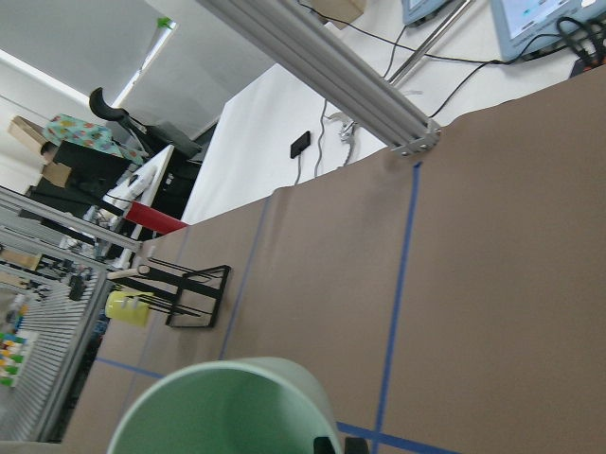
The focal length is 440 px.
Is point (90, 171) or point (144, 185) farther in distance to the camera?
point (144, 185)

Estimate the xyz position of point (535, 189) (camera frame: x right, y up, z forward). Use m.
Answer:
(0.244, 0.038, 0.458)

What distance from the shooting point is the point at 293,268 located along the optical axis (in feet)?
2.455

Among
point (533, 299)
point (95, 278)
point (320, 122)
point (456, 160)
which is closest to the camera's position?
point (533, 299)

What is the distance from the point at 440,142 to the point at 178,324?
0.719 meters

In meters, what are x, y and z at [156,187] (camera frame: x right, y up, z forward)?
(-0.728, 0.187, 2.172)

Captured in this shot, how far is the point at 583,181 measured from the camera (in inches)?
16.63

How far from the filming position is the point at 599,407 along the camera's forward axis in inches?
13.42

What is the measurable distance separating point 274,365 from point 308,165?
91.1cm

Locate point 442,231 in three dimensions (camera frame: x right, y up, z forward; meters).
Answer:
(0.169, -0.007, 0.531)

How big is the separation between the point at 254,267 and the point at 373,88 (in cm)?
44.9

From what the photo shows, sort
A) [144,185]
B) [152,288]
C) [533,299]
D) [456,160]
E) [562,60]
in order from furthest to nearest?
[144,185] > [152,288] > [562,60] > [456,160] > [533,299]

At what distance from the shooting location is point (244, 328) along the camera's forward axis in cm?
78.7

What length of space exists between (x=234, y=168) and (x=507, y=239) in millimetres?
1103

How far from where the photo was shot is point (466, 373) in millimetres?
436

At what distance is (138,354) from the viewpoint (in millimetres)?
1130

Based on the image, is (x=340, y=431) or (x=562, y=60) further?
(x=562, y=60)

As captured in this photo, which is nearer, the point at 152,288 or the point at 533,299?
the point at 533,299

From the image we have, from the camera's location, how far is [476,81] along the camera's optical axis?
0.741m

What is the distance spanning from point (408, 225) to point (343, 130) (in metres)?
0.466

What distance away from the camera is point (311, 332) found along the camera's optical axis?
25.27 inches

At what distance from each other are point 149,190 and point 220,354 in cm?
157.8

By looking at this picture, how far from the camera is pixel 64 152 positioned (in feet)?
6.576
